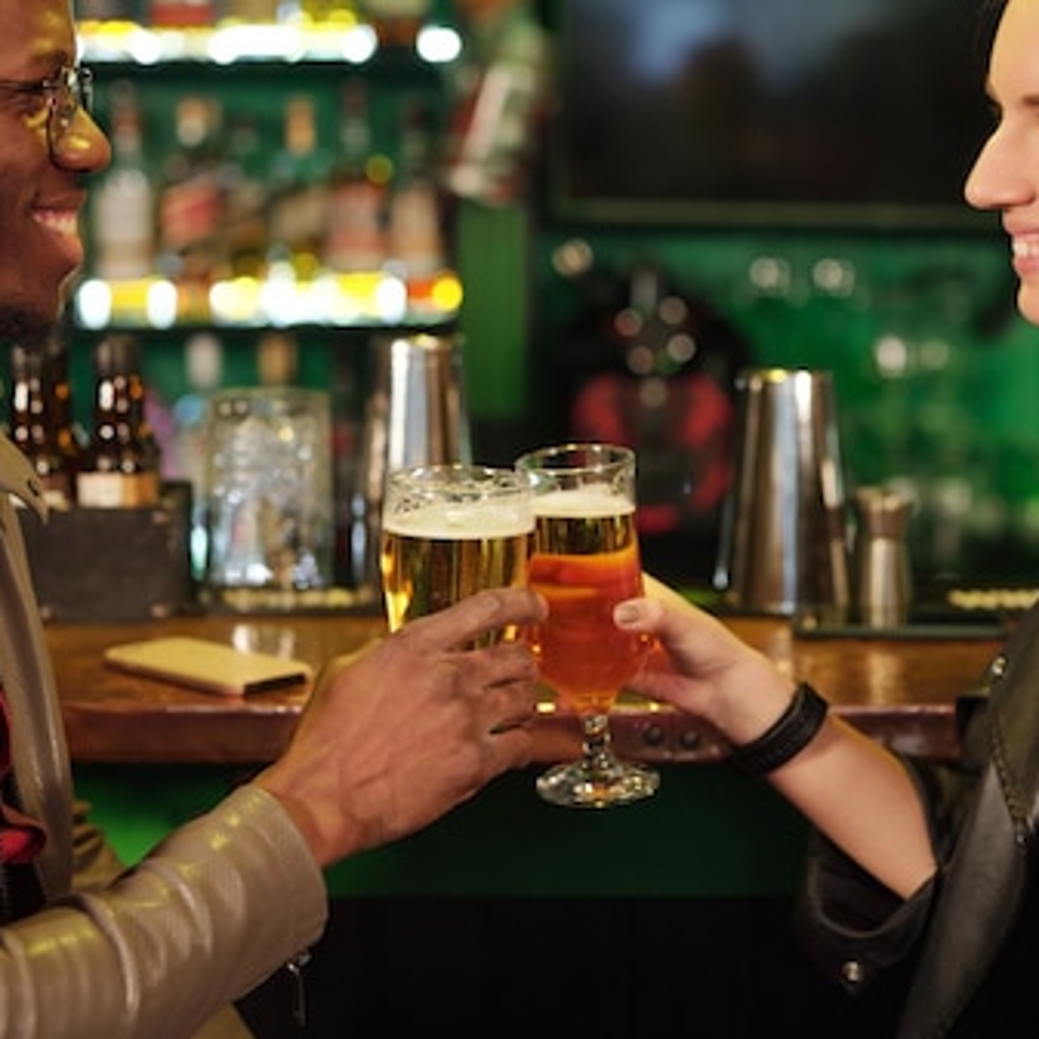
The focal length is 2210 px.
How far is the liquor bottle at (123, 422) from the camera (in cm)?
268.4
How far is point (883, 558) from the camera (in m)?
2.711
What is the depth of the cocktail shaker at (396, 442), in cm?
275.4
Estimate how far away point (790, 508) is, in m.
2.723
